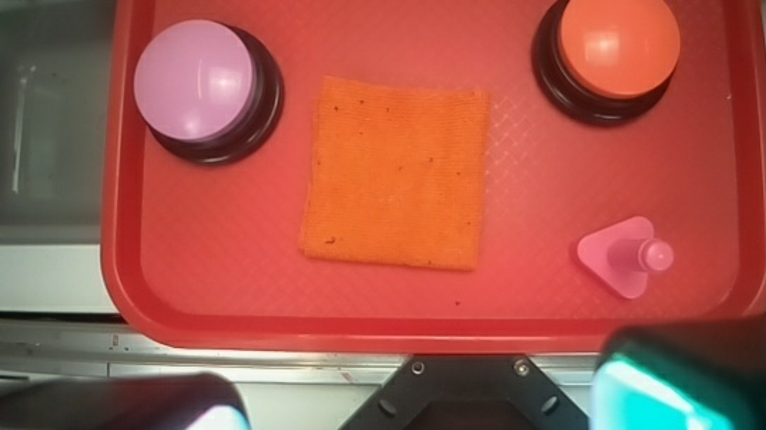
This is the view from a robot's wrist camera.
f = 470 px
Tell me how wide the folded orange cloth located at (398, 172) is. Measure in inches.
Something like 4.0 inches.
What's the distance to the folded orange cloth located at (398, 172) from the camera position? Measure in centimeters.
I'd estimate 27.0 centimeters.
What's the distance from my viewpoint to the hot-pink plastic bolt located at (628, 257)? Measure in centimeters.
Roughly 26.6 centimeters from the viewpoint.
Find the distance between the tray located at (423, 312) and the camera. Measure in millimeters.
It's roughly 278 millimeters from the lens.
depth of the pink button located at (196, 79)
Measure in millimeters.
Around 252 millimeters.
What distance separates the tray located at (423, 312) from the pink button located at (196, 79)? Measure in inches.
I get 7.3 inches.
